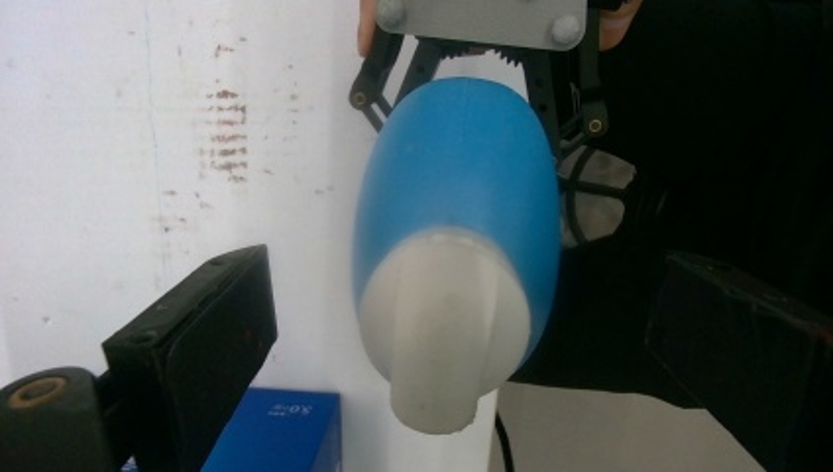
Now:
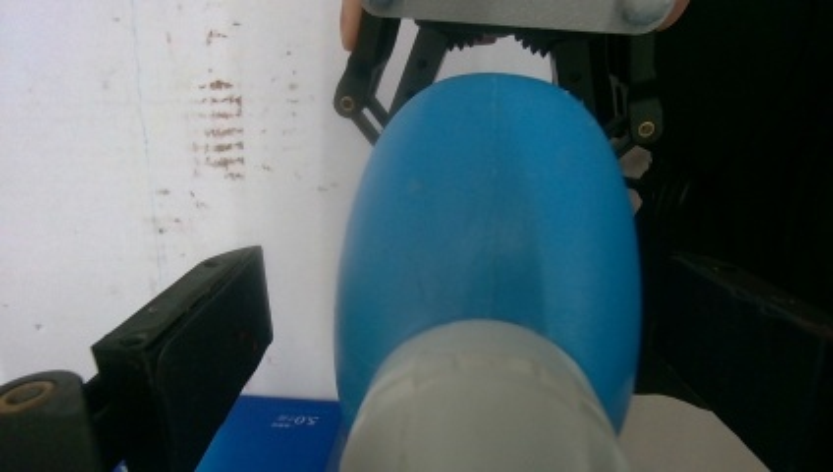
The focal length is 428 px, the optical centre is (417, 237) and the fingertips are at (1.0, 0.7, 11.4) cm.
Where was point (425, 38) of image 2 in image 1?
[423, 49]
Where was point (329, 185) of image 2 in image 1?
[325, 189]
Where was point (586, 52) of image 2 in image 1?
[547, 63]
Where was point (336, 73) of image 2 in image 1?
[339, 83]
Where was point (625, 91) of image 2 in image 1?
[578, 95]
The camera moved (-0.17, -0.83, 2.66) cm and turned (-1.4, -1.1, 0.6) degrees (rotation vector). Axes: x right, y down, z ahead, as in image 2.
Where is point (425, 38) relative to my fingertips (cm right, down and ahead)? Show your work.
Same point in image 1: (423, 49)
Lens distortion: small
With the camera's turn undone = (423, 49) rotated by (1.4, 1.1, -0.6) degrees = (429, 36)
Shift in x = 429 − 425 = 4 px, too small to triangulate
Depth by eye ≈ 17.1 cm
Right of the camera = (x − centre x) × depth ÷ focal length = (425 − 417) × 17.1 ÷ 428 = 0.3 cm
Down from the camera = (y − centre y) × depth ÷ focal length = (38 − 237) × 17.1 ÷ 428 = -8.0 cm
Offset = (right, down, depth) − fingertips = (0.3, -8.0, 17.1) − (1.0, 0.7, 11.4) = (-0.7, -8.7, 5.7) cm
Would closing now pinch that exact spot? no
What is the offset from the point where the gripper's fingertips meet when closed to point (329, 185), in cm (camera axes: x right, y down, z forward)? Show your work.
Same point in image 1: (325, 189)
Lens distortion: small
With the camera's turn undone = (325, 189) rotated by (1.4, 1.1, -0.6) degrees = (333, 180)
Shift in y = 180 − 185 = -5 px, too small to triangulate
Depth by eye ≈ 34.9 cm
Right of the camera = (x − centre x) × depth ÷ focal length = (329 − 417) × 34.9 ÷ 428 = -7.2 cm
Down from the camera = (y − centre y) × depth ÷ focal length = (185 − 237) × 34.9 ÷ 428 = -4.2 cm
Offset = (right, down, depth) − fingertips = (-7.2, -4.2, 34.9) − (1.0, 0.7, 11.4) = (-8.2, -4.9, 23.5) cm
Would closing now pinch that exact spot? no
